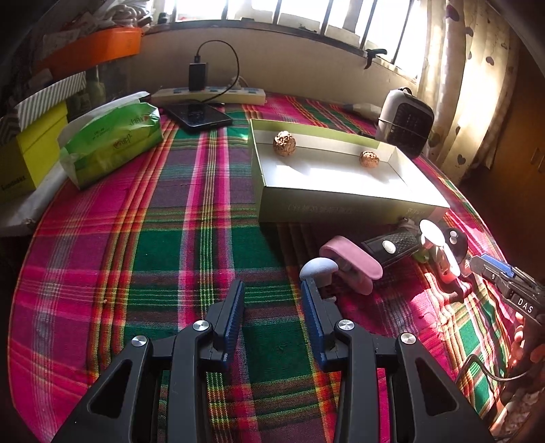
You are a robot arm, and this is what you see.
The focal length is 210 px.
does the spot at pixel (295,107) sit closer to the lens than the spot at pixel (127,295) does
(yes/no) no
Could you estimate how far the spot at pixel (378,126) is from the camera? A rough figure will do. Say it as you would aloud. three hundred thirty-seven millimetres
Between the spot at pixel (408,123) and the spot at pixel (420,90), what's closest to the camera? the spot at pixel (408,123)
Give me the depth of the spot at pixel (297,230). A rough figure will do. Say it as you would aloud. one hundred seventy-three millimetres
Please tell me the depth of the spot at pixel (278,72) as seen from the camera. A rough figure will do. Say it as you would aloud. four hundred seventy millimetres
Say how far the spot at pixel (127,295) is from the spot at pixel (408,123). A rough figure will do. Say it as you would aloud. four hundred seventy-four millimetres
